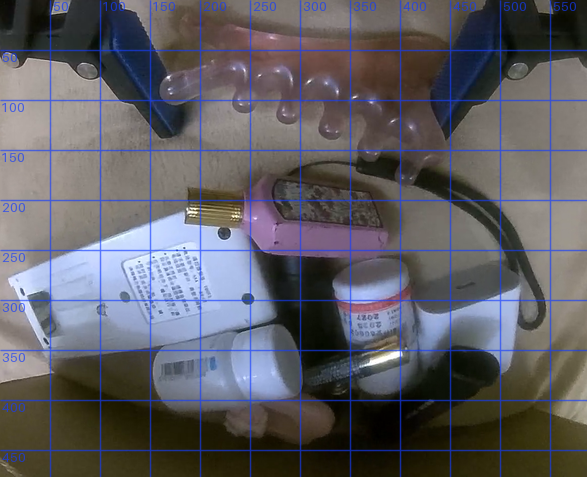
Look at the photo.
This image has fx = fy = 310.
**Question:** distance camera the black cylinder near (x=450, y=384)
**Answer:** 3.5 inches

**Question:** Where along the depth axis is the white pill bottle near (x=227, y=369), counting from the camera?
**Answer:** 3.7 inches

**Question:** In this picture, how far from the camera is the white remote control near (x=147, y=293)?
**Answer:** 3.9 inches

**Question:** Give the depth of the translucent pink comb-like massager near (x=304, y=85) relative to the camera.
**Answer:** 3.6 inches

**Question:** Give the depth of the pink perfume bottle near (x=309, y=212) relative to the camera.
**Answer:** 3.6 inches

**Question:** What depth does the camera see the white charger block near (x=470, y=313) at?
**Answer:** 3.8 inches

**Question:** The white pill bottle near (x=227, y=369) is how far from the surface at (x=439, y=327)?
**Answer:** 2.9 inches

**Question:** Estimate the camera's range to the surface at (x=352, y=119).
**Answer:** 3.8 inches

